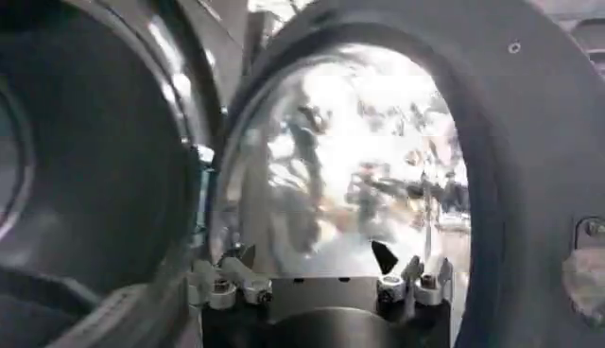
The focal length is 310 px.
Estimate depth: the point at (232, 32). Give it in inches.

Approx. 24.0 inches

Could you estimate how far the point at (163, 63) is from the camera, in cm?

Approx. 45.8 centimeters

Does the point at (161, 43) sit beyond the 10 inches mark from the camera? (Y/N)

Y

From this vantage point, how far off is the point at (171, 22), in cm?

Approx. 44.2 centimeters

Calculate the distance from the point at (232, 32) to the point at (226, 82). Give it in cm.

Approx. 10.3 centimeters

